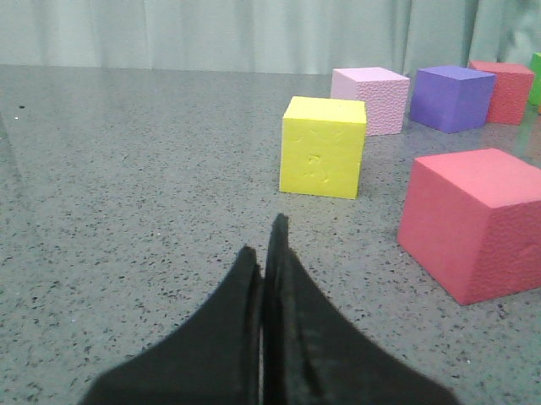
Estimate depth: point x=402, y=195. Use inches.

About 12.8 inches from the camera.

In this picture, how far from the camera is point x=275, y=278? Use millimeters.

Its depth is about 105 millimeters.

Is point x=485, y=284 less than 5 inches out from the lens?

no

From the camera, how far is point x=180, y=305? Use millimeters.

Approximately 212 millimeters.

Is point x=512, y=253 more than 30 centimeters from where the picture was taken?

no

